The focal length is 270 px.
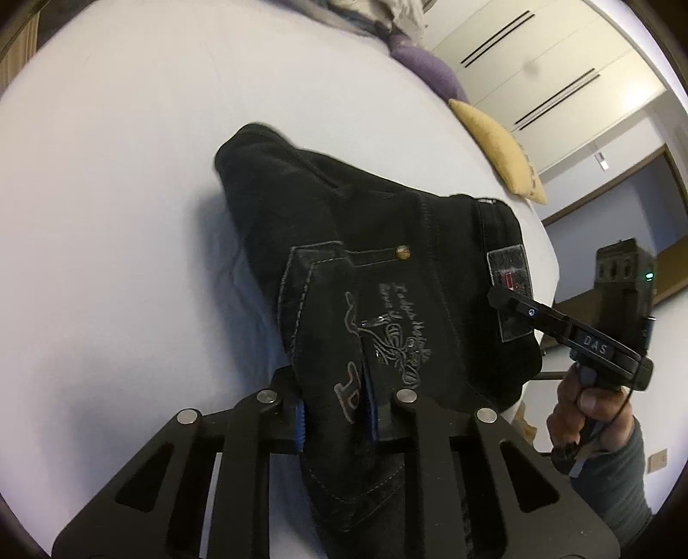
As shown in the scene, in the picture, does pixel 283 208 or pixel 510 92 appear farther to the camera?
pixel 510 92

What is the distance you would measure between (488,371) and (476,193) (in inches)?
17.68

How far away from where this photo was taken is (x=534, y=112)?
58.86 inches

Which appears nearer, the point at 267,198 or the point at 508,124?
the point at 267,198

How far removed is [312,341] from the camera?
0.096 meters

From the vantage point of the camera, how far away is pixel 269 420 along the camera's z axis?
0.071 metres

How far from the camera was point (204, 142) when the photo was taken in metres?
0.197

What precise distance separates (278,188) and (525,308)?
0.214m

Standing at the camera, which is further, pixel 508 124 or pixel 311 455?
pixel 508 124

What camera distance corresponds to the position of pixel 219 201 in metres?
0.185

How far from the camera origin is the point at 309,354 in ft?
0.309

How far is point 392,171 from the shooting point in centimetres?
34.8

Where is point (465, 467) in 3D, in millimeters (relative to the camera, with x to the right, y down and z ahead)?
(39, 57, 58)

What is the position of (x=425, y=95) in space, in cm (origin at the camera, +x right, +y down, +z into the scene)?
(29.6, -61.7, 68.6)

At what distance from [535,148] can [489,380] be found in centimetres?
255.2

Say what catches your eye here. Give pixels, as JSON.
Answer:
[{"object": "black pants", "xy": [366, 241]}, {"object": "white bed", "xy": [108, 207]}]

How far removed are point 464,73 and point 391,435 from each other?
303.1 centimetres

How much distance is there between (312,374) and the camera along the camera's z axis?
9.1 centimetres
